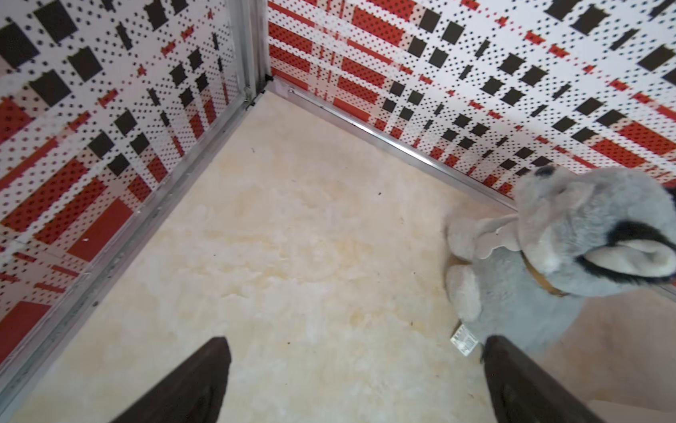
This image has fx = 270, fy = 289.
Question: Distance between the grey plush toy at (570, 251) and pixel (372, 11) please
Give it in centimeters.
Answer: about 32.0 cm

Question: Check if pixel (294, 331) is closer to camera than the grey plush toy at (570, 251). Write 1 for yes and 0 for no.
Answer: 0

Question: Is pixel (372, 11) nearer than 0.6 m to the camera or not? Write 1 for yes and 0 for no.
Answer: 1

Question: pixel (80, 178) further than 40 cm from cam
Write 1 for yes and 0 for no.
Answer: 0

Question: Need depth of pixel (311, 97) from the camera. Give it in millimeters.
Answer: about 467 mm

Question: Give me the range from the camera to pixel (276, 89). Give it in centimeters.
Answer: about 44.9 cm

